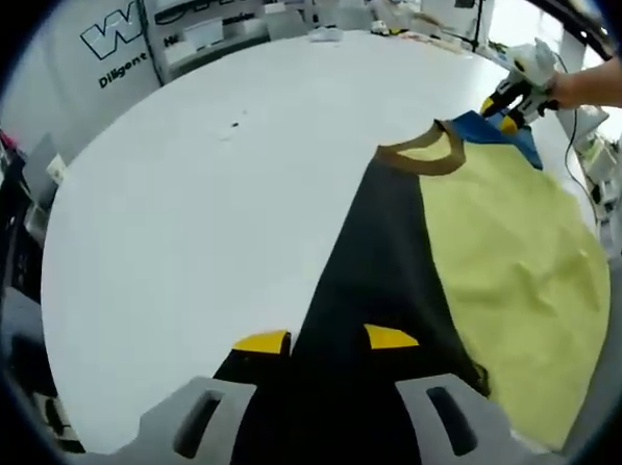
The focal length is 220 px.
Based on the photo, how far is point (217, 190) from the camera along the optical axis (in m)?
0.202

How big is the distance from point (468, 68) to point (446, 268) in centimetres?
90.7

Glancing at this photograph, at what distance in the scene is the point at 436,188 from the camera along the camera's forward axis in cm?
18.2

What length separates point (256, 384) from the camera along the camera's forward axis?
0.206 ft

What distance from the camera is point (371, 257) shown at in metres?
0.149

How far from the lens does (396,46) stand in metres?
0.583

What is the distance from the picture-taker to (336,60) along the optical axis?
419 millimetres

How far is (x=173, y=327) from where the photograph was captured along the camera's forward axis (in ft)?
0.444

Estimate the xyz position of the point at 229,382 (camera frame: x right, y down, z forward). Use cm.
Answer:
(-2.9, 5.3, 6.1)

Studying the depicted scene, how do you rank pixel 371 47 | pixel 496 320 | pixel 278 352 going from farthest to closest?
pixel 371 47
pixel 496 320
pixel 278 352

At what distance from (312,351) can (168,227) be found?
6.77 inches

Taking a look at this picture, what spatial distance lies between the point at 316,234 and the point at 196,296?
0.347 feet

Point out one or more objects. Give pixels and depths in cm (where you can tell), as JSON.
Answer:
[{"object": "logo", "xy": [115, 42]}, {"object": "brown collar", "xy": [426, 155], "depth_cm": 20.6}, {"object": "white table", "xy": [214, 220], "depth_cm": 18.4}]

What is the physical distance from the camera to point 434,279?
13.6 cm

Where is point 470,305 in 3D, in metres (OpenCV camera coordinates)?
(0.117, 0.055, 0.126)

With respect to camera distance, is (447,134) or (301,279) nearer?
(301,279)

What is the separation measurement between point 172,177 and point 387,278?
0.829ft

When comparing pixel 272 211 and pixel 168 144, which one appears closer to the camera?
pixel 272 211
